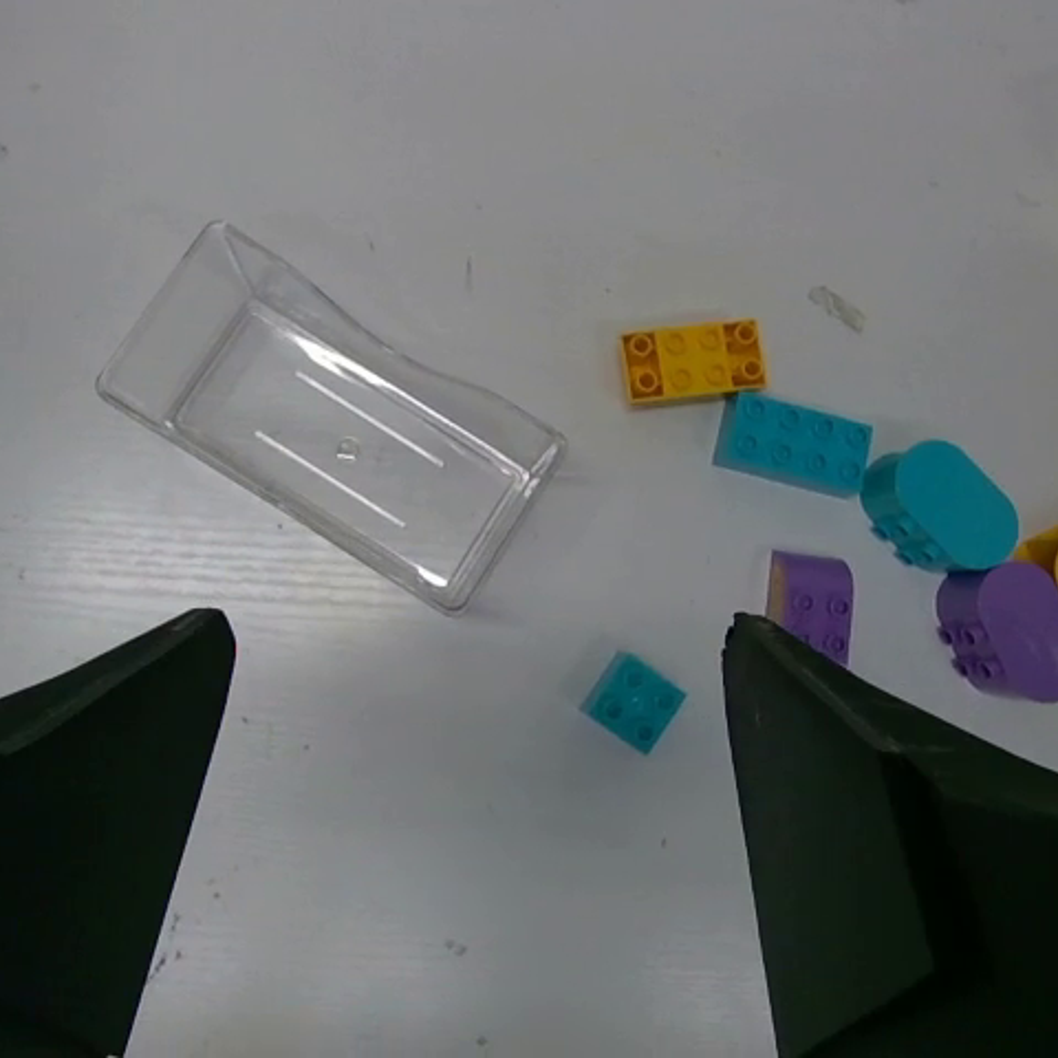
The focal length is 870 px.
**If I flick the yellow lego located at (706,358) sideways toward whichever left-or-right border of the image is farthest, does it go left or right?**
left

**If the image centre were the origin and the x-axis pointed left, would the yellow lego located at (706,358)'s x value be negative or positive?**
negative

